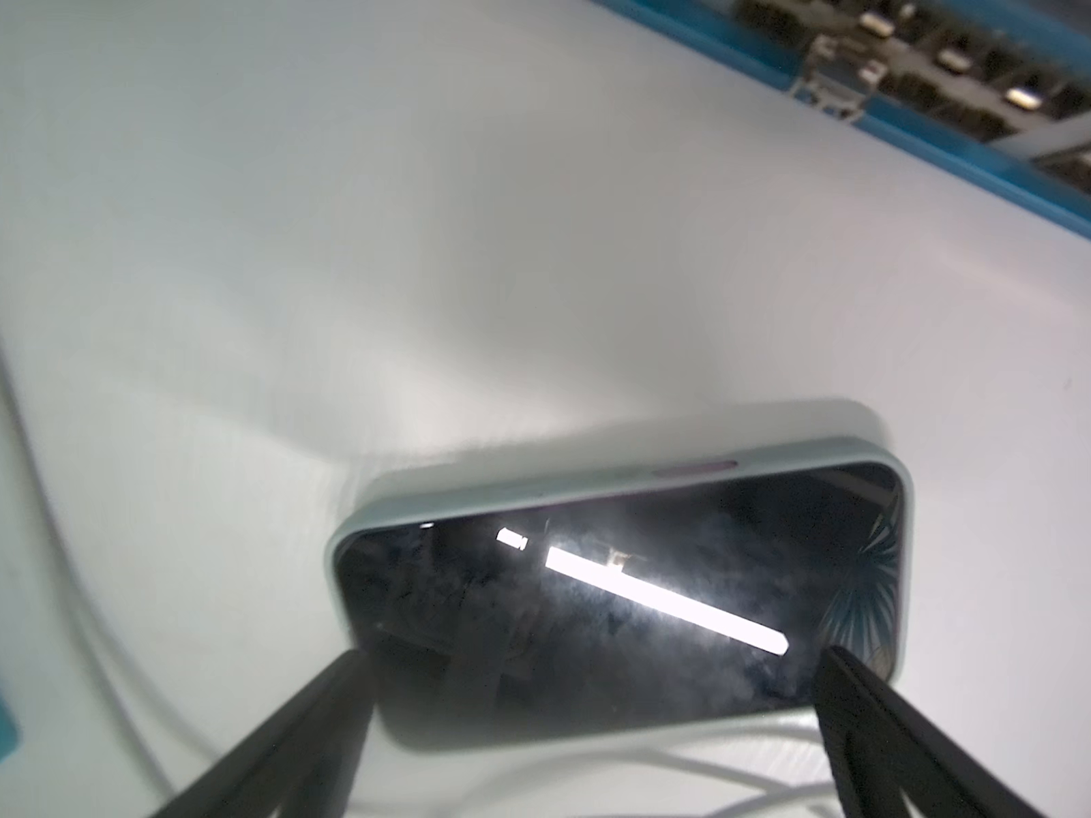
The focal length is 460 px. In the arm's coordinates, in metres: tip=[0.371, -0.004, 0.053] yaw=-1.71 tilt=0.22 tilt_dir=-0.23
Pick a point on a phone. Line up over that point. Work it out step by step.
Phone: at (635, 598)
Going straight down, the gripper lands at: (590, 584)
Offset right in the image ≈ 0.012 m
Offset up in the image ≈ -0.003 m
Image right, in the arm's axes = (cos(yaw), sin(yaw)) = (cos(-1.71), sin(-1.71)) = (-0.139, -0.990)
Image up, in the arm's axes = (-sin(yaw), cos(yaw)) = (0.990, -0.139)
Move = offset right * image right + offset up * image up = 0.012 * (-0.139, -0.990) + (-0.003) * (0.990, -0.139) = (-0.005, -0.011) m
New position = tip + move = (0.371, -0.004) + (-0.005, -0.011) = (0.366, -0.015) m
Distance to move = sqrt((-0.005)^2 + (-0.011)^2) = 0.012 m
Already lined up (within 0.02 m)? 0.012 < 0.02, so yes
